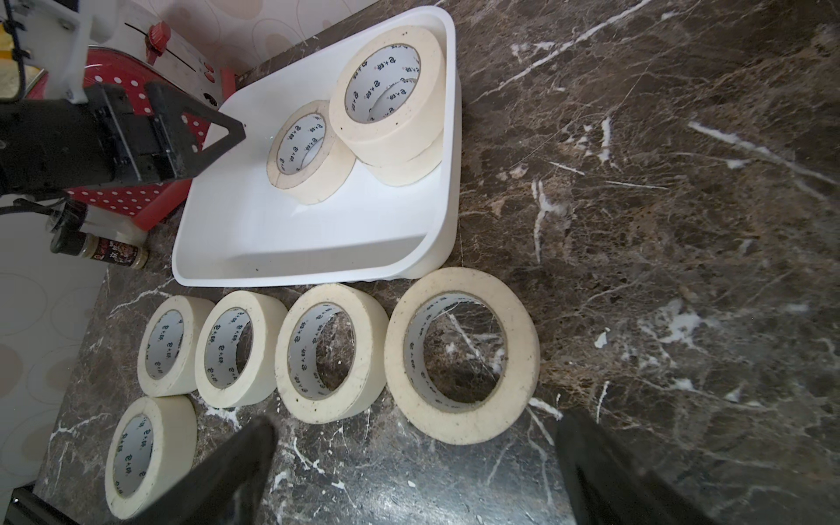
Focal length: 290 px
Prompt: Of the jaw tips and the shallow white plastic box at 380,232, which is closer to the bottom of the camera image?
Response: The jaw tips

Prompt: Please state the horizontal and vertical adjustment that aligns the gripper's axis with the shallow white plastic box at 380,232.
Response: Left by 0.043 meters, then down by 0.028 meters

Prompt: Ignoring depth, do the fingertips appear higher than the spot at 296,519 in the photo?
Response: Yes

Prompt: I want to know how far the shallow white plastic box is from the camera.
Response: 0.315 meters

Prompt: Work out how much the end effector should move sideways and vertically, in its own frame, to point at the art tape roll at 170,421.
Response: Left by 0.292 meters, then down by 0.223 meters

